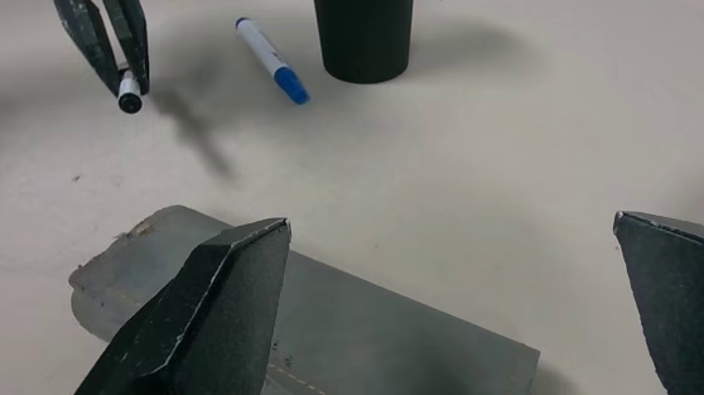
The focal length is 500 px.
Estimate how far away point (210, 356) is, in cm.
6.7
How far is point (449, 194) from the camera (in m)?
0.241
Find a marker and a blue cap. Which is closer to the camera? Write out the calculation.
Marker: at (246, 28), depth ~ 34.9 cm
Blue cap: at (285, 78), depth ~ 29.8 cm
Comparison: 29.8 < 34.9
Closer to the camera: blue cap
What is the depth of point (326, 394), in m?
0.140
